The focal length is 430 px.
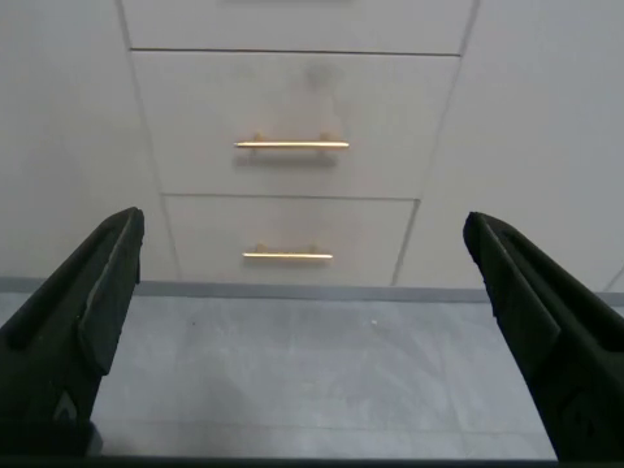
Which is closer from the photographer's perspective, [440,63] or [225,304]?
[440,63]

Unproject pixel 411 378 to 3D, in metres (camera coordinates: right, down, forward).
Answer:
(0.172, 0.253, 0.755)

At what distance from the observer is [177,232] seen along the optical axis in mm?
719

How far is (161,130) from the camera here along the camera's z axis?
576 millimetres

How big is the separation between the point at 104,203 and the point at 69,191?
0.181ft

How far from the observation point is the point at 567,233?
0.78 m

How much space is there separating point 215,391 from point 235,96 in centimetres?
48.7

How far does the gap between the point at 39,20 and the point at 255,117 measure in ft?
0.91

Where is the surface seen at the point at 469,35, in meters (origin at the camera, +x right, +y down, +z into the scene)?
(0.189, -0.239, 0.522)

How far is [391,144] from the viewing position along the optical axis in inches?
24.55

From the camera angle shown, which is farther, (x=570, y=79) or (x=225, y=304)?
(x=225, y=304)

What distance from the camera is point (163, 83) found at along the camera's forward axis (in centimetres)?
52.9

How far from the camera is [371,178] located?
664 mm

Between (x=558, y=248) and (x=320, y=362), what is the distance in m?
0.48

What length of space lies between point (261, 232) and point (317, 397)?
0.978 feet

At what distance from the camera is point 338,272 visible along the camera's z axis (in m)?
0.83

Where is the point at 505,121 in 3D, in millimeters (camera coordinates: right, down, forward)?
(268, -157, 612)

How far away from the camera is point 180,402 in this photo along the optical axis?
698 millimetres

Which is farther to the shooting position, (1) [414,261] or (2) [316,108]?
(1) [414,261]

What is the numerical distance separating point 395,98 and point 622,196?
440mm

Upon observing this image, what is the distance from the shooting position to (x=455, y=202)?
712 mm
